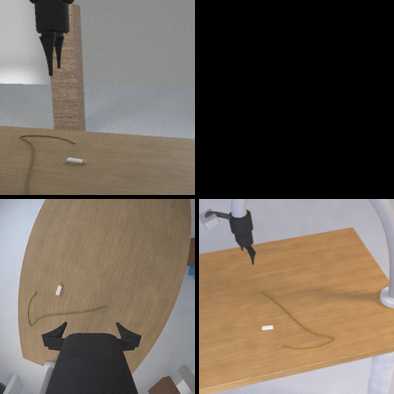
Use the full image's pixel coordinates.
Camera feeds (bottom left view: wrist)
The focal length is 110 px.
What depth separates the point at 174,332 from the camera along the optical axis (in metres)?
1.391

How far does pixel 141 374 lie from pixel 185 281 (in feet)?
6.368

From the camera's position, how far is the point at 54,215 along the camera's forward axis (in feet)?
0.897

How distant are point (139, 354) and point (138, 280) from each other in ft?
1.218

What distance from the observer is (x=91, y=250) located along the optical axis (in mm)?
318

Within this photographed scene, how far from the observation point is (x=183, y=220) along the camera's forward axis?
0.944 ft

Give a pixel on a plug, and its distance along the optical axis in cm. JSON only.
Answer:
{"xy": [59, 289], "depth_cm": 33.9}

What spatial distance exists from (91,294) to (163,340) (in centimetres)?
168.0

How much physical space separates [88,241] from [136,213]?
0.215m

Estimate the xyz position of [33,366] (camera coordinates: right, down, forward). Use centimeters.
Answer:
(-121.2, 133.6, 142.8)

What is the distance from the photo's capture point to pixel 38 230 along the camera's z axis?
283 millimetres

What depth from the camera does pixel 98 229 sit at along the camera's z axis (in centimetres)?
30.0

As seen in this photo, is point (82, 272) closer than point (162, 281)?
Yes

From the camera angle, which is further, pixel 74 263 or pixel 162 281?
pixel 162 281

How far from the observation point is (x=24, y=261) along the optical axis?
308mm

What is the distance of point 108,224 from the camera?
0.974 ft

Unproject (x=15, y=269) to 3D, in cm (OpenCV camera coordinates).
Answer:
(-99.4, -33.3, 99.3)

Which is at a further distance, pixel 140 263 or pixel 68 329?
pixel 68 329
